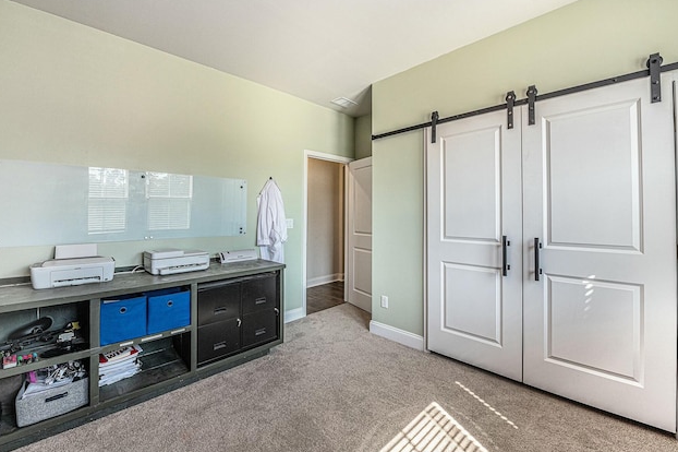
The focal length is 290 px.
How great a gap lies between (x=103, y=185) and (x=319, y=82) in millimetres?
2243

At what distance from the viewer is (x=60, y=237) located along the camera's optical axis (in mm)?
2174

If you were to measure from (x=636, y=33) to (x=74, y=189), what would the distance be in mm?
3954

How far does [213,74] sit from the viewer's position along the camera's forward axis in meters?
2.91

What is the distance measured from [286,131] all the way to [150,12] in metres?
1.63

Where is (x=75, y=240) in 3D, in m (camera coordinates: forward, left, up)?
(2.23, 1.99, -0.11)

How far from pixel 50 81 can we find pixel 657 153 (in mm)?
4029

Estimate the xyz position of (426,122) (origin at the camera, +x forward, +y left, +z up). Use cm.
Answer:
(276, -83, 98)

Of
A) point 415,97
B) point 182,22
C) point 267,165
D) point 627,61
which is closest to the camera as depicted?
point 627,61

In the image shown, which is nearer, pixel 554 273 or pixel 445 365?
pixel 554 273

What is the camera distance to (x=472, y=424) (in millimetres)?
1792

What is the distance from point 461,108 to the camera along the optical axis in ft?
8.29

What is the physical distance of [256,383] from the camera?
7.35 ft

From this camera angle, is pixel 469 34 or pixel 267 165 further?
pixel 267 165

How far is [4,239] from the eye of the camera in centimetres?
199

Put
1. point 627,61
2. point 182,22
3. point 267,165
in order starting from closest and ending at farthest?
point 627,61, point 182,22, point 267,165

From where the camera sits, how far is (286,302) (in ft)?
11.6

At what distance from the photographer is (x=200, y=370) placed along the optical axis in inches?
88.9

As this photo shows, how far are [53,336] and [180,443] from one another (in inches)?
44.6

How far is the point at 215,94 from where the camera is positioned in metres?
2.93

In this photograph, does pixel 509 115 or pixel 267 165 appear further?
pixel 267 165

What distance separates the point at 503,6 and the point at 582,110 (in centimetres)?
90

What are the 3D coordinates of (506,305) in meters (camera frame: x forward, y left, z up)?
(2.27, -1.31, -0.62)
